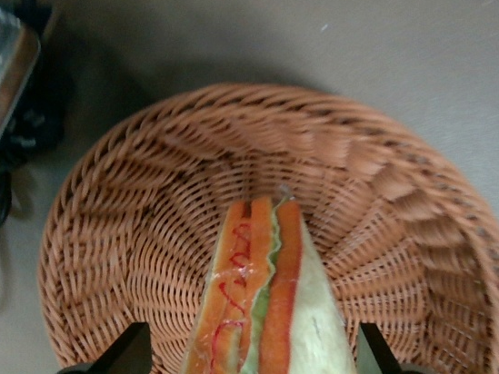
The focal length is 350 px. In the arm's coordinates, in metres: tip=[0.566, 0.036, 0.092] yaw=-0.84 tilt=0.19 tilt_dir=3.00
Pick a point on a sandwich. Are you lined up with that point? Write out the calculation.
Sandwich: pixel (264, 312)
Going straight down, the gripper lands at: (257, 329)
Offset right in the picture ≈ 0.006 m
Offset up in the picture ≈ 0.015 m
Picture right, in the arm's axes = (cos(yaw), sin(yaw)) = (cos(-0.84), sin(-0.84)) = (0.667, -0.745)
Picture up, in the arm's axes = (-sin(yaw), cos(yaw)) = (0.745, 0.667)
Move = offset right * picture right + offset up * picture up = 0.006 * (0.667, -0.745) + 0.015 * (0.745, 0.667) = (0.015, 0.006) m
Target = tip + move = (0.566, 0.036) + (0.015, 0.006) = (0.581, 0.042) m
Length of the move = sqrt(0.015^2 + 0.006^2) = 0.016 m
Lined up (within 0.02 m)? 0.016 < 0.02, so yes
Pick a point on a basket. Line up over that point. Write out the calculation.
Basket: pixel (417, 221)
Going straight down, the gripper lands at: (257, 329)
Offset right in the picture ≈ 0.083 m
Offset up in the picture ≈ 0.034 m
Picture right, in the arm's axes = (cos(yaw), sin(yaw)) = (cos(-0.84), sin(-0.84)) = (0.667, -0.745)
Picture up, in the arm's axes = (-sin(yaw), cos(yaw)) = (0.745, 0.667)
Move = offset right * picture right + offset up * picture up = 0.083 * (0.667, -0.745) + 0.034 * (0.745, 0.667) = (0.081, -0.039) m
Target = tip + move = (0.566, 0.036) + (0.081, -0.039) = (0.647, -0.003) m
Length of the move = sqrt(0.081^2 + (-0.039)^2) = 0.090 m
Already lined up (within 0.02 m)? 0.090 >= 0.02, so no
